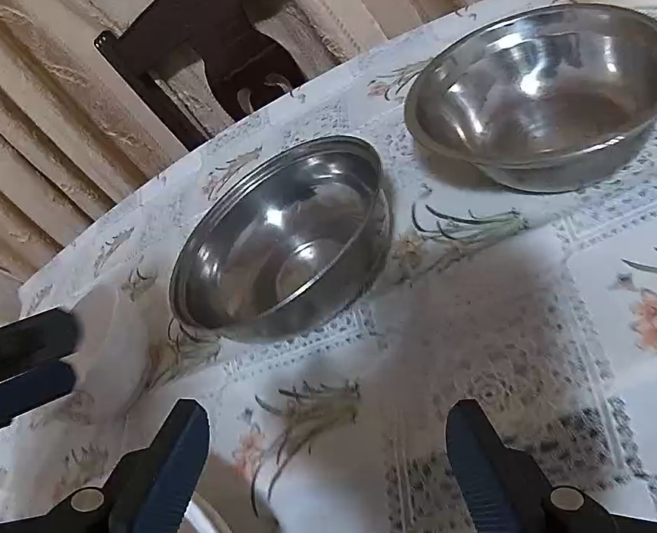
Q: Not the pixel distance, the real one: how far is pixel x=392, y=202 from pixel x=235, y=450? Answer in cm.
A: 17.8
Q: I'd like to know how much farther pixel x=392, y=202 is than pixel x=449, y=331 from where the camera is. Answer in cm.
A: 8.6
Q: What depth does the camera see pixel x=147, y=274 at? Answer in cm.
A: 43.7
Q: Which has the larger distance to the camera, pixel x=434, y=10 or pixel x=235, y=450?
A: pixel x=434, y=10
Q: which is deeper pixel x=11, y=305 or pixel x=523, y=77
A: pixel x=11, y=305
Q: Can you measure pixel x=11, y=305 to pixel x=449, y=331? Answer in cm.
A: 78.9
